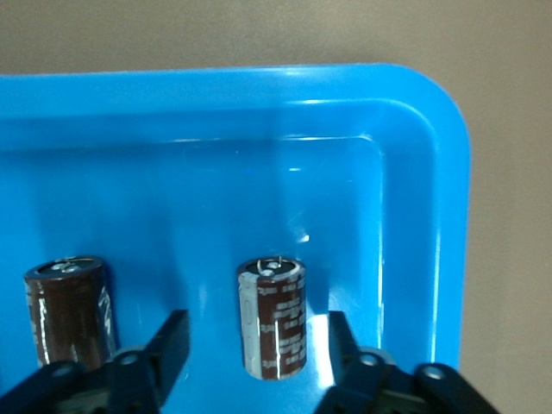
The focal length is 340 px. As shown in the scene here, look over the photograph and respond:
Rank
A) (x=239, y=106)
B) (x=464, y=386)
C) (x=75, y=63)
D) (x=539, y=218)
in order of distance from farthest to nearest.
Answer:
(x=539, y=218), (x=75, y=63), (x=239, y=106), (x=464, y=386)

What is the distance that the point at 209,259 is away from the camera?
0.160 metres

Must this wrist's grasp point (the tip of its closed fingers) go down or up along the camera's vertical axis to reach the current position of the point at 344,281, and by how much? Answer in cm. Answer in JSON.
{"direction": "up", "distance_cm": 2.7}

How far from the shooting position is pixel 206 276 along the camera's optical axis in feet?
0.530

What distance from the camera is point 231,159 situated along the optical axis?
152 millimetres

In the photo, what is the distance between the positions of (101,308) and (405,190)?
14.4cm

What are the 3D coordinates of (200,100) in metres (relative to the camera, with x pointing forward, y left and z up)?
(0.117, 0.028, 0.039)

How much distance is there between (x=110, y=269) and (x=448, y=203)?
0.152 metres

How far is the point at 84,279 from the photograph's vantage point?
0.138 m

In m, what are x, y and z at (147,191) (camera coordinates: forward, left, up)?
(0.153, 0.060, 0.009)

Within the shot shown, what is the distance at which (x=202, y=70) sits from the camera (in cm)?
11.6

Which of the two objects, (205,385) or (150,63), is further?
(205,385)

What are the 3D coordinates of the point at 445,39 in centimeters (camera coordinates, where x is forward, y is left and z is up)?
(15.0, -7.6, 7.8)

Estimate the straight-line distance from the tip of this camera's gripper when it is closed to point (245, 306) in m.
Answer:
0.034

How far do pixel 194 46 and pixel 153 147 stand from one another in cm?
4.8

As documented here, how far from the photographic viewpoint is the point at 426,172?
135 mm

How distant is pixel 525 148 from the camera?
0.161m

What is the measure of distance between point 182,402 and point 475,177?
18.7cm

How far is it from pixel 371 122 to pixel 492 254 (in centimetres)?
9.6

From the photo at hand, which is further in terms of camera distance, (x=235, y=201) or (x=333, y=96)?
(x=235, y=201)

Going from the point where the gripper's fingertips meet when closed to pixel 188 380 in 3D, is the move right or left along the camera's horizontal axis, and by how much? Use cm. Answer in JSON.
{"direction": "left", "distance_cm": 3.6}

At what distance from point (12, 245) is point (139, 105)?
0.099 metres

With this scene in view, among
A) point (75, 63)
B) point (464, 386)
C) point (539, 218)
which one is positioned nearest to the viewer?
point (464, 386)

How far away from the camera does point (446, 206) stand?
13.1cm

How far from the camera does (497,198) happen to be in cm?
16.4

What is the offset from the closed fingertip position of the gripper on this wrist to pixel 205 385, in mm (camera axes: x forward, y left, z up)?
(7, 27, -28)
